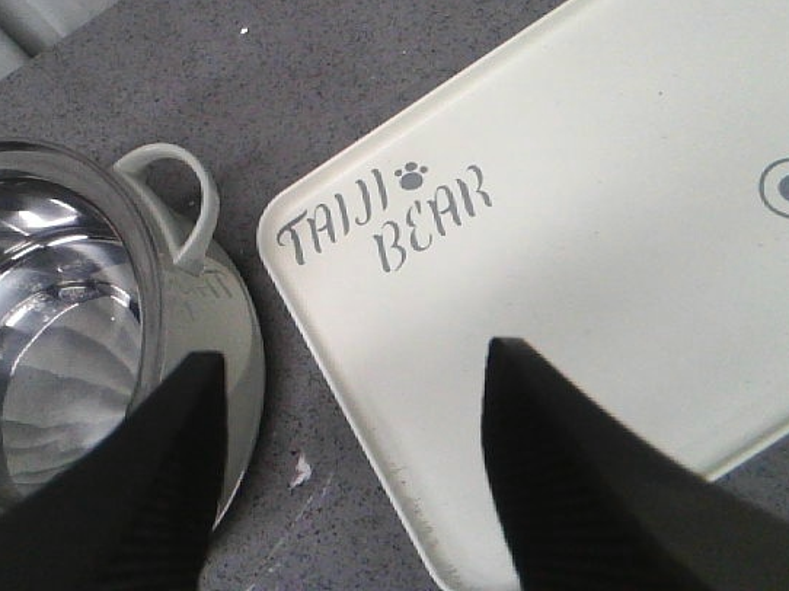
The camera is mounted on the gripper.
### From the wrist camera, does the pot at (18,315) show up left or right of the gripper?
left

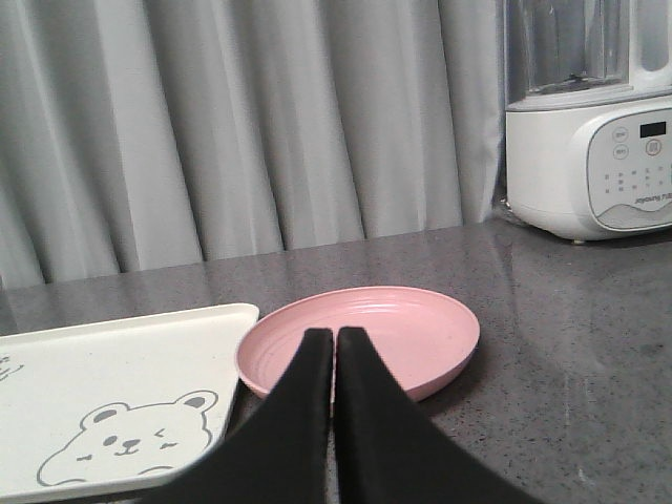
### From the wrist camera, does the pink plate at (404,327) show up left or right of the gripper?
right

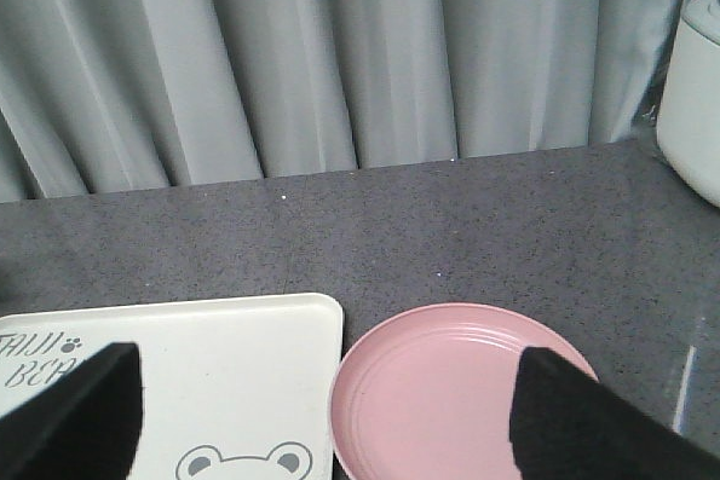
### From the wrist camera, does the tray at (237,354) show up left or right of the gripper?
left

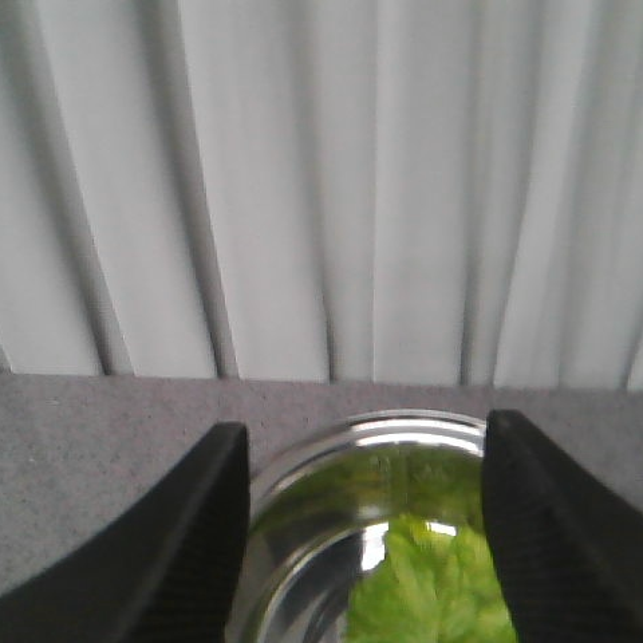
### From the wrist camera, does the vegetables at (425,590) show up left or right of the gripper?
right

